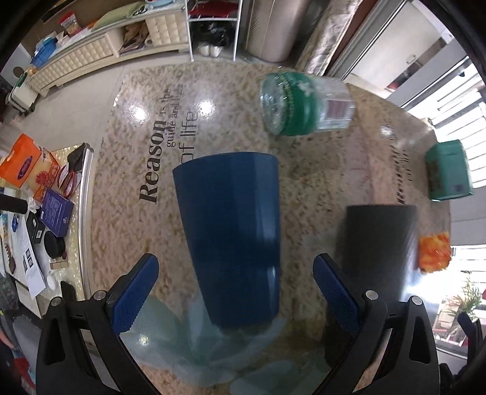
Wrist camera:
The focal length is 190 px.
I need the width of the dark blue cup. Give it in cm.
6.0

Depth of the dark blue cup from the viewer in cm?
10.1

